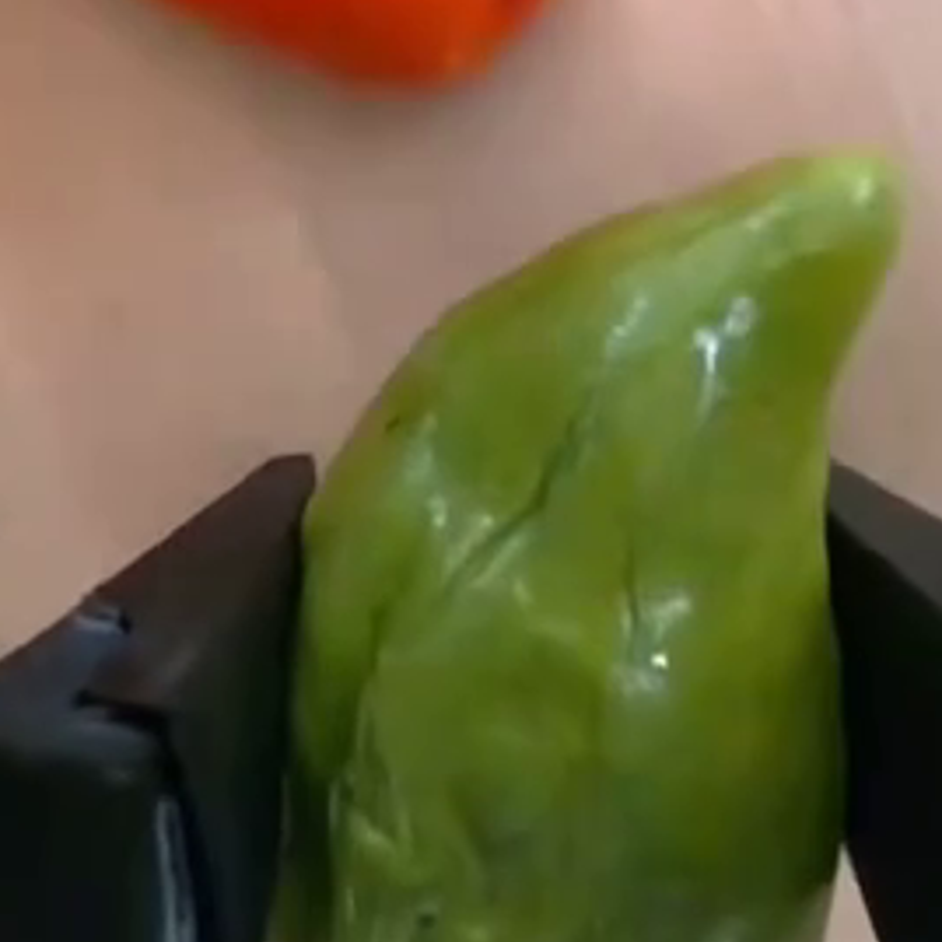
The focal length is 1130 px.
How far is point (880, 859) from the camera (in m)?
0.084
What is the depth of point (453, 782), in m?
0.075
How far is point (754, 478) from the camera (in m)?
0.078
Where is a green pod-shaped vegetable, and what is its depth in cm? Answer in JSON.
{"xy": [565, 719], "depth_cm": 7.5}
